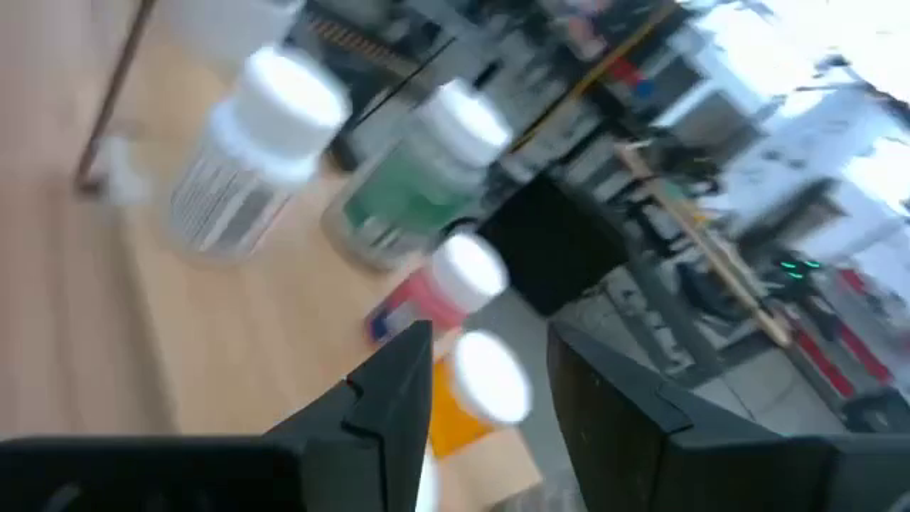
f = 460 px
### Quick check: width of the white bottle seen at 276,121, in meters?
0.045 m.

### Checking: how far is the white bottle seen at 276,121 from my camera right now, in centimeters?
17.7 cm.

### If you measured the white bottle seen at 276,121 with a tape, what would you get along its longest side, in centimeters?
10.2 cm.

